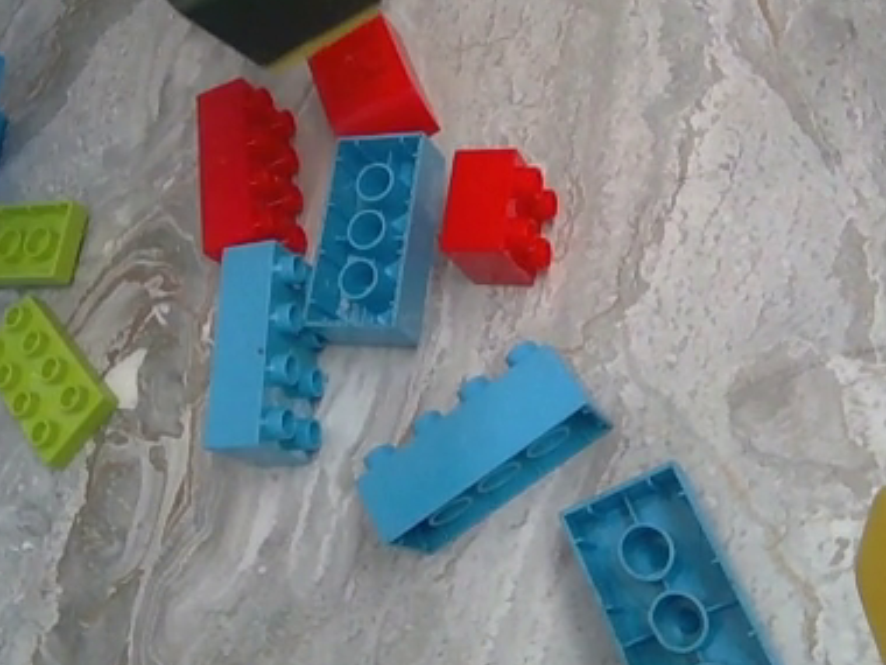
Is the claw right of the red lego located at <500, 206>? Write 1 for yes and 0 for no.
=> 0
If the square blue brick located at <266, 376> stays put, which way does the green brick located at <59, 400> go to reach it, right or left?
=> right
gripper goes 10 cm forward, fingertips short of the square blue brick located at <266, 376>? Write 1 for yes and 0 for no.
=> 1
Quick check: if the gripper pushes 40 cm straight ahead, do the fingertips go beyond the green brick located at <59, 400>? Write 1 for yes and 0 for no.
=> 1
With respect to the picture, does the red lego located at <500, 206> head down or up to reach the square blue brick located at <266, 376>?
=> down
